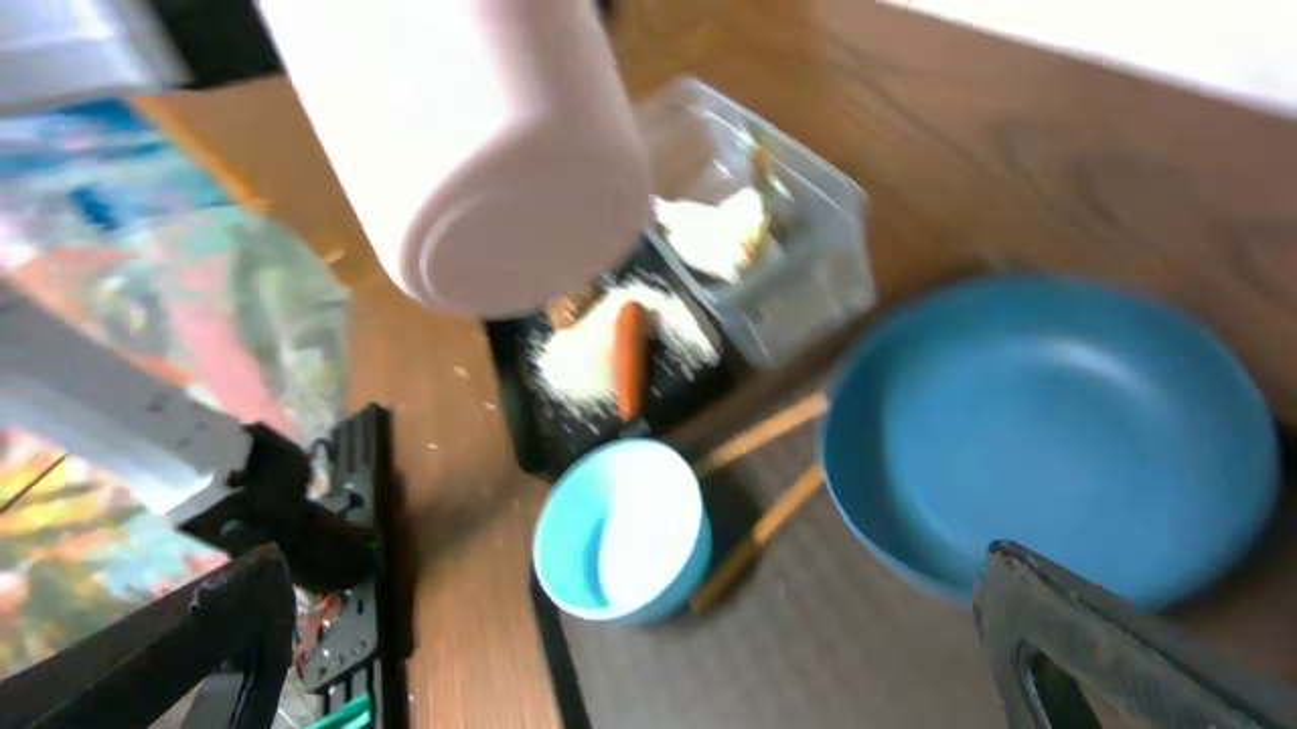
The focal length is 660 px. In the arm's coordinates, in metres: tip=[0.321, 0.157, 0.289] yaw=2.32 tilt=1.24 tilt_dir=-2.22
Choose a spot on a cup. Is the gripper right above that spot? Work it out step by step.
Cup: pixel (487, 140)
Where the gripper would land: below the image
Offset right in the image: about -0.010 m
Offset up in the image: about 0.072 m
Image right, in the arm's axes = (cos(yaw), sin(yaw)) = (cos(2.32), sin(2.32)) = (-0.681, 0.732)
Image up, in the arm's axes = (-sin(yaw), cos(yaw)) = (-0.732, -0.681)
Move = offset right * image right + offset up * image up = -0.010 * (-0.681, 0.732) + 0.072 * (-0.732, -0.681) = (-0.046, -0.056) m
New position = tip + move = (0.321, 0.157) + (-0.046, -0.056) = (0.275, 0.101) m
Distance to move = sqrt((-0.046)^2 + (-0.056)^2) = 0.072 m
Lined up (within 0.02 m)? 0.072 >= 0.02, so no
